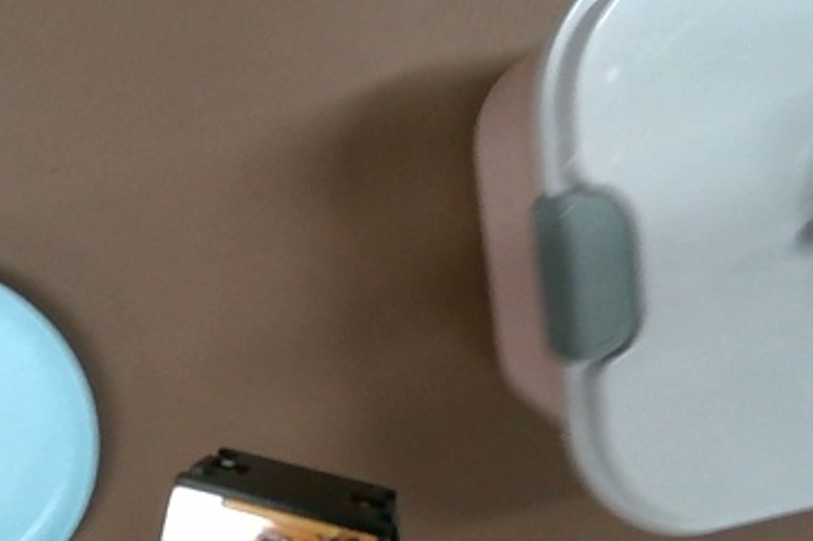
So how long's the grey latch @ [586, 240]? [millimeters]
65 millimeters

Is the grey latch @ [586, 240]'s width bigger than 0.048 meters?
no

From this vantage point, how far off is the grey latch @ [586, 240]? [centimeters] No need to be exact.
32 centimeters

